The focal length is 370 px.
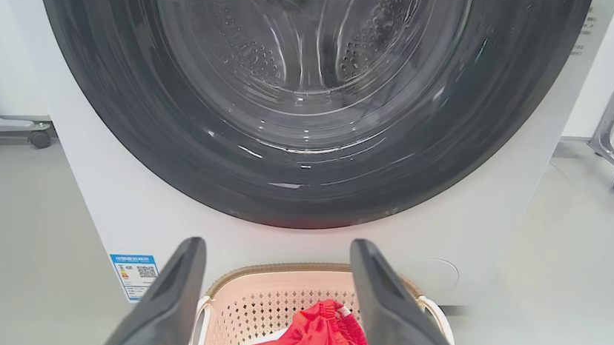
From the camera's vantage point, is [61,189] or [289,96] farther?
[61,189]

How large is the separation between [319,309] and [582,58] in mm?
384

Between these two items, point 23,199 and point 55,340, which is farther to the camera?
point 23,199

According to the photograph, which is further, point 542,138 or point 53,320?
point 53,320

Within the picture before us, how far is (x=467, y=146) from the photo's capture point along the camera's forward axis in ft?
1.224

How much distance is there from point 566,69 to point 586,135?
2.779ft

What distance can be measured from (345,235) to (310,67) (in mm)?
220

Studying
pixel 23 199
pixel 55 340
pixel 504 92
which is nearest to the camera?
pixel 504 92

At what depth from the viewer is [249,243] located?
499 mm

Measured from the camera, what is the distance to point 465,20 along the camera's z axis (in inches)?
13.93

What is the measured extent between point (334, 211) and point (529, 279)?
0.479 meters

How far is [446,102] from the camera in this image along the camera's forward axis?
0.370 metres

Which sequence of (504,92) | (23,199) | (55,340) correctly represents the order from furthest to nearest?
(23,199), (55,340), (504,92)

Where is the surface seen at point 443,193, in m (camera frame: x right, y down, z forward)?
(0.165, 0.028, 0.457)

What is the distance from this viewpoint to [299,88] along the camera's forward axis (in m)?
0.418

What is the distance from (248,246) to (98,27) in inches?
12.36

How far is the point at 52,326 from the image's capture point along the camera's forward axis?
546mm

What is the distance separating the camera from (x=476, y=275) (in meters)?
0.541

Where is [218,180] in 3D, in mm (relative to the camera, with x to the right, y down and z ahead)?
(-98, 10, 405)

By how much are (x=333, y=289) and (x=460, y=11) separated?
1.194 ft

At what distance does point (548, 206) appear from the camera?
34.73 inches

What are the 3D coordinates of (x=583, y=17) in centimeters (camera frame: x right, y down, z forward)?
(21.7, -12.2, 30.1)

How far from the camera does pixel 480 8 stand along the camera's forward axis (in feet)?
1.096
